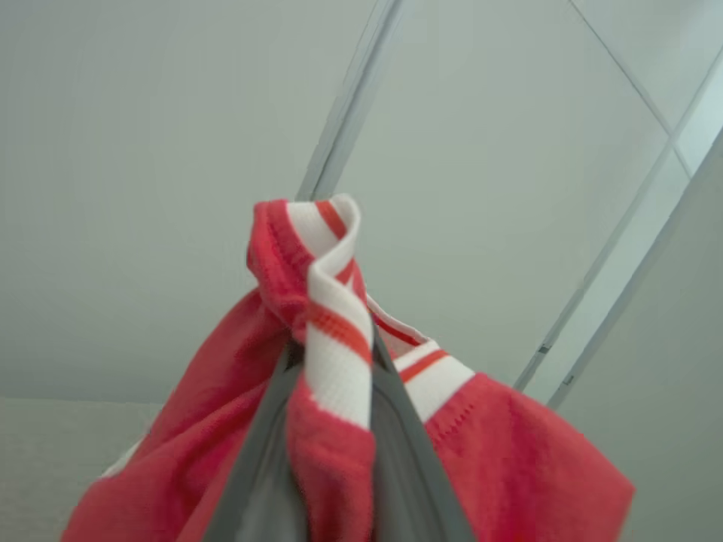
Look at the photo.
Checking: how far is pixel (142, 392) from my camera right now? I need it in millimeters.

Approximately 667 millimeters.

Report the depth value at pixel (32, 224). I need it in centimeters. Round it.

The depth is 49 centimeters.

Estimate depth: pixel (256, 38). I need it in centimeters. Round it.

It's about 56 centimeters away.

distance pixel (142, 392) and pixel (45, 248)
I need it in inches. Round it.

approx 12 inches

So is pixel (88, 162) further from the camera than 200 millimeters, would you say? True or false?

True.

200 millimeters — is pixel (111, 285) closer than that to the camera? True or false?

False.

